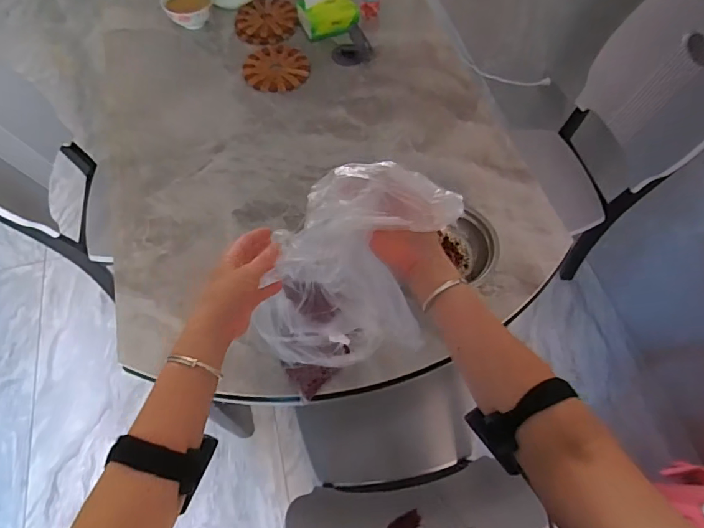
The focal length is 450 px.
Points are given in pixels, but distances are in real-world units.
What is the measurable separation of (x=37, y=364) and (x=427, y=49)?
1.51 m

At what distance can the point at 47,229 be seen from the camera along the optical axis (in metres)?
1.08

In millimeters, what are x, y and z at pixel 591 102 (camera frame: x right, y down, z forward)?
(696, -469, 1301)

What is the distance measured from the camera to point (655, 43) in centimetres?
110.1

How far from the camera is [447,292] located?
1.496ft

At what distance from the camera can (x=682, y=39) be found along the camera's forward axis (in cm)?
103.8

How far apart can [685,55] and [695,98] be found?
114 millimetres

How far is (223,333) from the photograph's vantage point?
0.45 metres

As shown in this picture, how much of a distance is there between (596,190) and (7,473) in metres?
1.88

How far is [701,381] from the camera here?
126.3cm

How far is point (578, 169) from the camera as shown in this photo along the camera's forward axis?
135.3cm

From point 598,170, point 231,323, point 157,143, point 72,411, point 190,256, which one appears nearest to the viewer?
point 231,323

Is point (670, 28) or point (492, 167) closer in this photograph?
point (492, 167)

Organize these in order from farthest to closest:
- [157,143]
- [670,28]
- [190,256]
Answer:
1. [670,28]
2. [157,143]
3. [190,256]

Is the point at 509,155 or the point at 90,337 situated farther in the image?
the point at 90,337

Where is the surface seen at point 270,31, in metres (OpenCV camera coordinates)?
(-0.202, -0.576, 1.115)

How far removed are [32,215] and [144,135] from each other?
377 mm

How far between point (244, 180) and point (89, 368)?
3.221 ft

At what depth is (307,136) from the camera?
38.65 inches

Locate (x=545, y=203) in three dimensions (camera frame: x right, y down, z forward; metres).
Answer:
(0.381, -0.119, 0.882)

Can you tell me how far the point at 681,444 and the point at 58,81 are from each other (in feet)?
8.84

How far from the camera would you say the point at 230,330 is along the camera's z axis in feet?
1.50

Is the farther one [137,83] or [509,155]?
[137,83]
